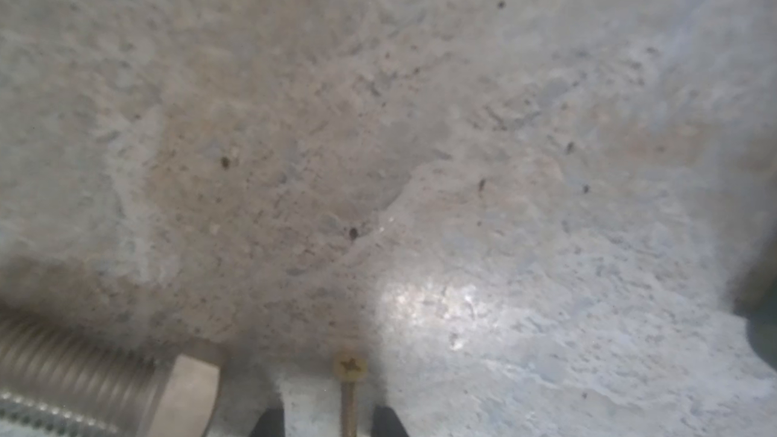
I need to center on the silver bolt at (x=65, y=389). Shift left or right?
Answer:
left
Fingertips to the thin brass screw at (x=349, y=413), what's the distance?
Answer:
about 0.007 meters
